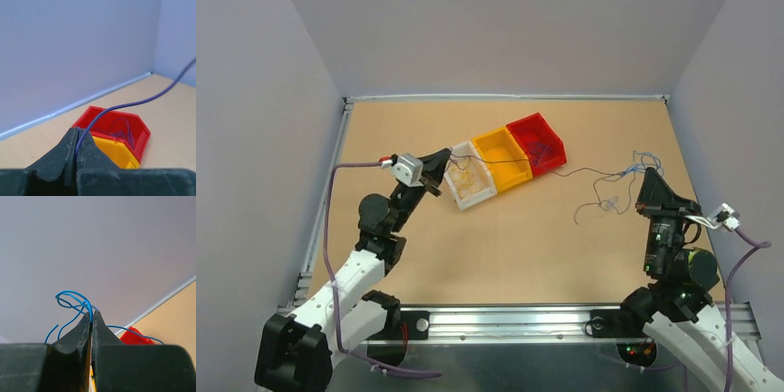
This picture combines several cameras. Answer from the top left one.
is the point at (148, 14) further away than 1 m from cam no
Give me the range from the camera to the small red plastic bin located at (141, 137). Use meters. approx. 0.52 m
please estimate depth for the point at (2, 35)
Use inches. approx. 20 in
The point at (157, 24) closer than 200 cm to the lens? yes
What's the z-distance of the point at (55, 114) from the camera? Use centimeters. approx. 71 cm
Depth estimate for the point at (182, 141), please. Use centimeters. approx. 56 cm
